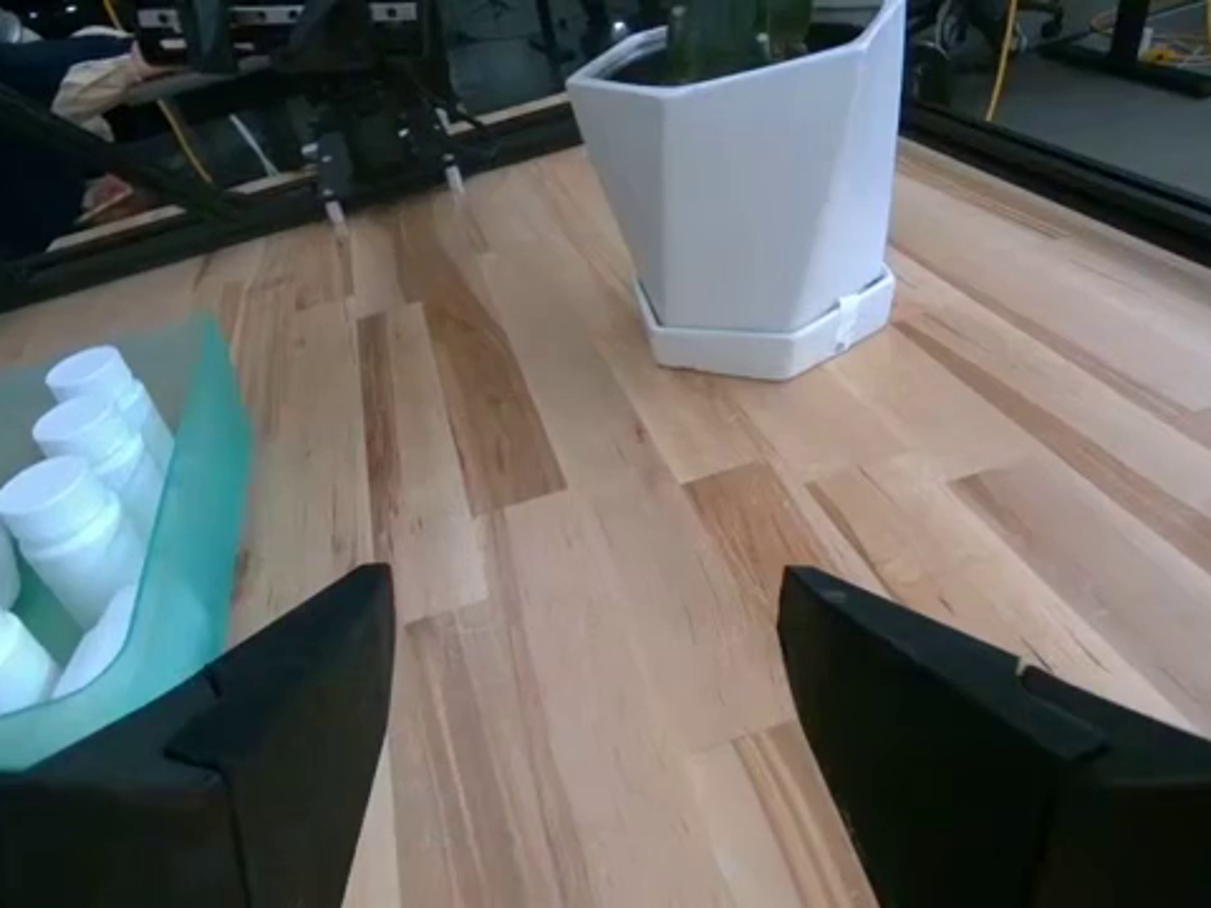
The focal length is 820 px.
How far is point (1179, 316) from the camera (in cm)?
35.7
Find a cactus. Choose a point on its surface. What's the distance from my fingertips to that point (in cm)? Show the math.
Where the fingertips would meet: at (600, 594), depth ≈ 10.9 cm
Cactus: at (740, 49), depth ≈ 33.4 cm
Forward = object depth - fingertip depth = 33.4 - 10.9 = 22.5 cm
Right of the fingertips ≈ 7.9 cm
Down from the fingertips ≈ -18.6 cm
Distance = √(forward² + right² + down²) = √(22.5² + 7.9² + (-18.6)²) = 30.2 cm
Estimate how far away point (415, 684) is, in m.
0.291
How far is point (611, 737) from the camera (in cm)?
25.8
